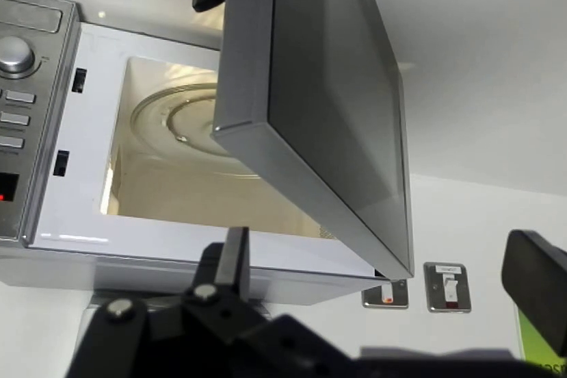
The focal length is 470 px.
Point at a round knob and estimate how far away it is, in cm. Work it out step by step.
Pixel: (11, 49)
Edges: (10, 36), (15, 72)
Apparent size = sqrt((15 - 10)^2 + (72 - 36)^2) = 36 px
Real size ≈ 3.4 cm
Distance from the camera = focal length * real size / apparent size = 470 * 3.4 / 36 = 44.4 cm
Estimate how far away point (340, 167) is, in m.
0.266
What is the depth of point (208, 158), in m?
0.717
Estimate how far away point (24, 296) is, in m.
0.644
